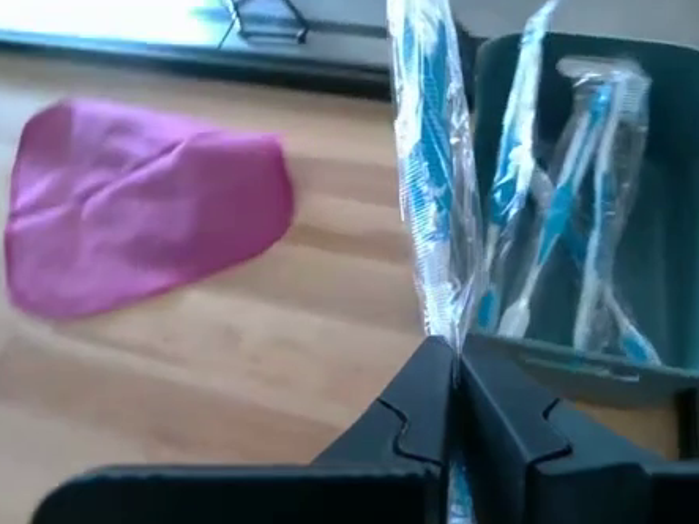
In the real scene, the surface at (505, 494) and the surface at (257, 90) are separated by 41.0 cm, point to point.
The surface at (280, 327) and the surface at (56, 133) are 24.6 cm apart.
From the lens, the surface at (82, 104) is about 41.3 cm away.
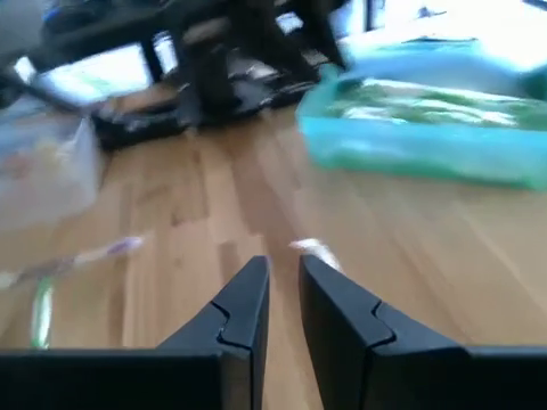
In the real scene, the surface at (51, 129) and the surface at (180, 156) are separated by 16.1 cm, point to point.
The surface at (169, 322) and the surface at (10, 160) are 28.7 cm apart.
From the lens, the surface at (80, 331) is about 30.3 cm away.
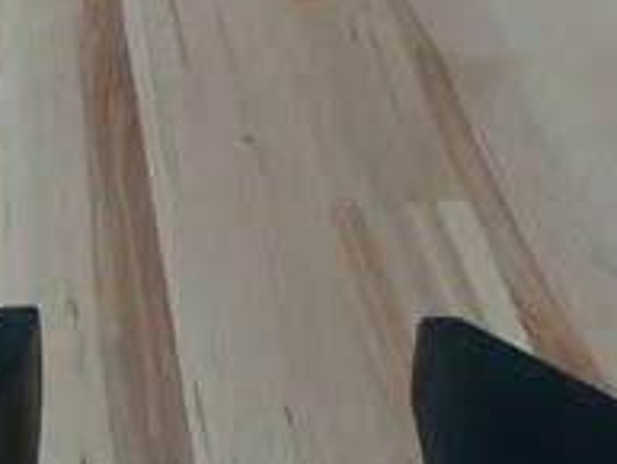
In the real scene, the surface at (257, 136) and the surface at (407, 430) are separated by 10.1 cm, point to point.
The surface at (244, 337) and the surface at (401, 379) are 3.9 cm apart.
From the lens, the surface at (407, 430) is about 24.9 cm away.
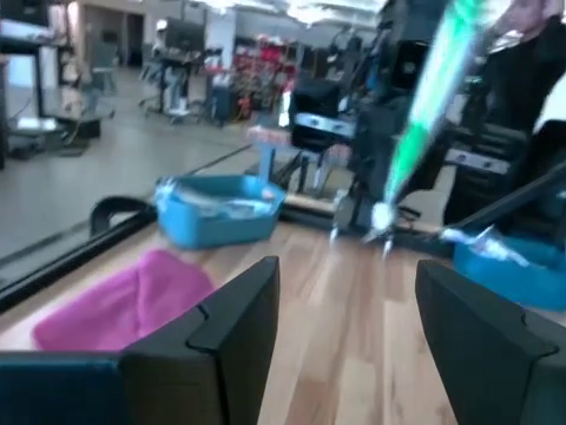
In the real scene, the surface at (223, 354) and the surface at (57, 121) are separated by 503.7 cm, point to point.
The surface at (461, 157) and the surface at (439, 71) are 12.8 cm apart.
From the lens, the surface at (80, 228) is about 260.1 cm away.
